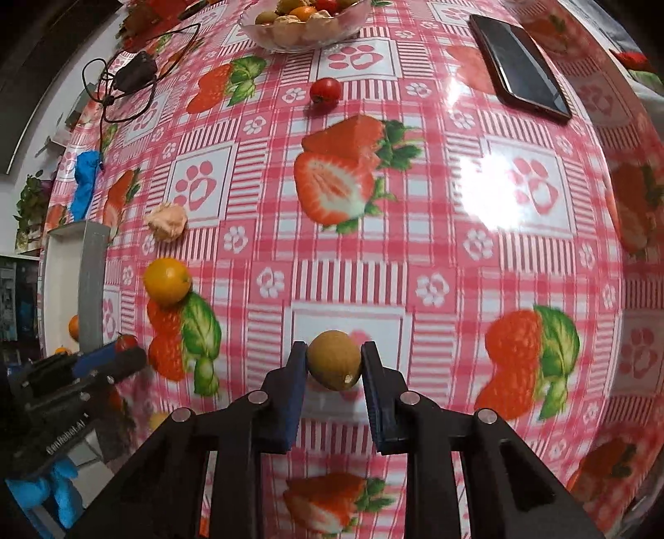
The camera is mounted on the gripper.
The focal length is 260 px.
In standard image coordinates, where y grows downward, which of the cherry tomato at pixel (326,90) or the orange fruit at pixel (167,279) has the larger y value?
The orange fruit
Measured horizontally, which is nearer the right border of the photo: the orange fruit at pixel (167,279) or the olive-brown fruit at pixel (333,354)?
The olive-brown fruit
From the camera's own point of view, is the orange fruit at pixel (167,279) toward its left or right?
Left
